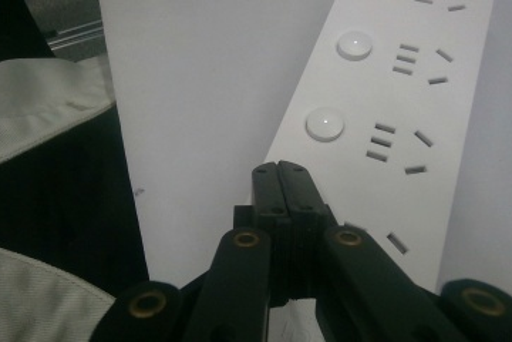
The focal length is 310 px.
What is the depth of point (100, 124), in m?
0.206
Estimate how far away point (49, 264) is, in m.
0.153
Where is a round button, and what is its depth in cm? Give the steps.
Pixel: (326, 117)
Edge pixels: (306, 125), (343, 125)
Size in the image = 343 - 306 = 37 px
True size ~ 1.4 cm
Depth = focal length * true size / size in the image = 310 * 1.4 / 37 = 11.7 cm
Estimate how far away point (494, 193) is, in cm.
13.9
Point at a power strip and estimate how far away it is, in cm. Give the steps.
Pixel: (374, 127)
Edge pixels: (288, 110), (462, 145)
Size in the image = sqrt((462 - 288)**2 + (145 - 110)**2) = 177 px
True size ~ 6.7 cm
Depth = focal length * true size / size in the image = 310 * 6.7 / 177 = 11.7 cm
